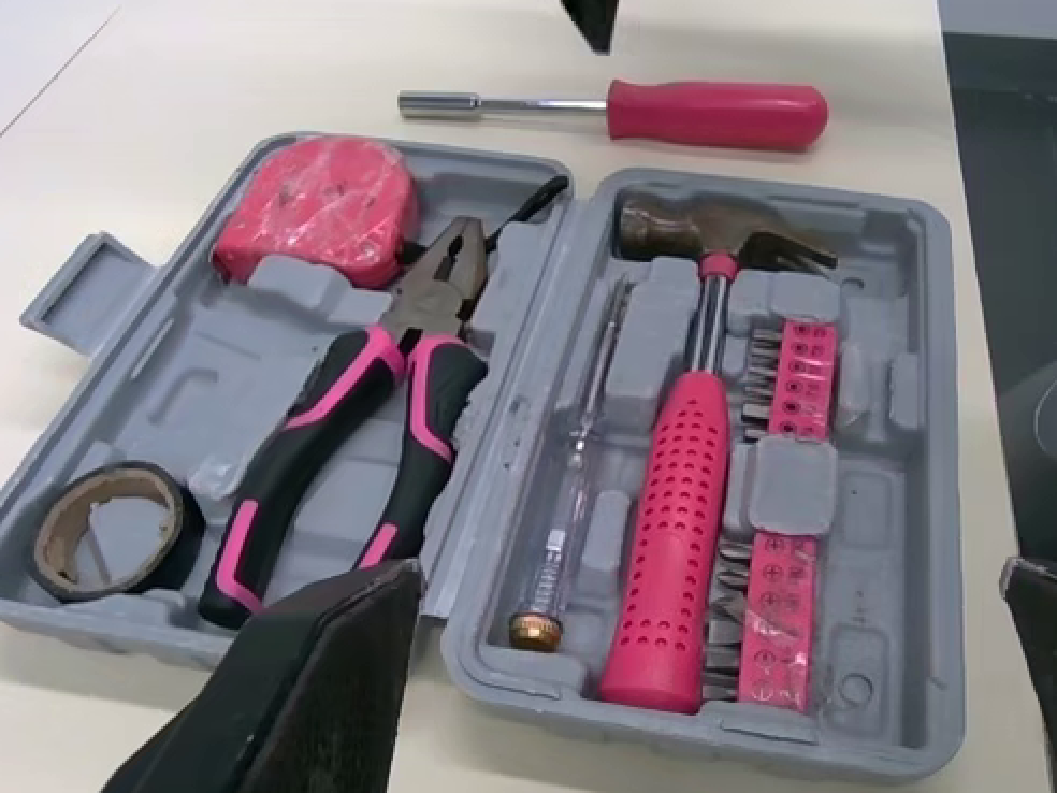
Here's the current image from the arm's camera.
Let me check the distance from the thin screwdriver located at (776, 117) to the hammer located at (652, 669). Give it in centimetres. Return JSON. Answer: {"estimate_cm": 23.7}
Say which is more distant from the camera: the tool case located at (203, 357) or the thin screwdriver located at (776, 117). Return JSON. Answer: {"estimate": "thin screwdriver"}
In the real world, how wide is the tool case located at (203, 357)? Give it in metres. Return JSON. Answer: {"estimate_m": 0.133}
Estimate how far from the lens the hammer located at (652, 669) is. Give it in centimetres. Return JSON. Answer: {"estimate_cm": 19.1}
